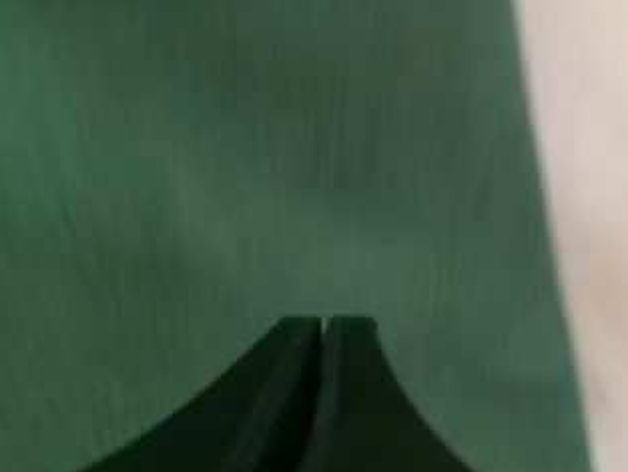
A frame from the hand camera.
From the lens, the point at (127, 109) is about 189 mm away.
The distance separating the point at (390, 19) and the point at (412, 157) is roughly 38 mm.
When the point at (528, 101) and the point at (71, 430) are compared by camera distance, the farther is the point at (528, 101).
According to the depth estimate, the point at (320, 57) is 201 mm from the camera.
